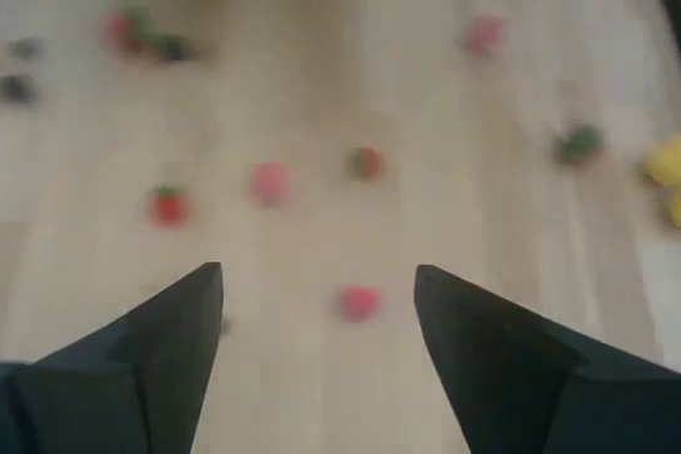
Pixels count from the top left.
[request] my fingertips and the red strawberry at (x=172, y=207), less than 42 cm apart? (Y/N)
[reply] Y.
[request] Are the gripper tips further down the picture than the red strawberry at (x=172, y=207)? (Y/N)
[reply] Y.
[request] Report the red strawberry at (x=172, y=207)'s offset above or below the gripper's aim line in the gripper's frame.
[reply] Down: 4.5 cm.
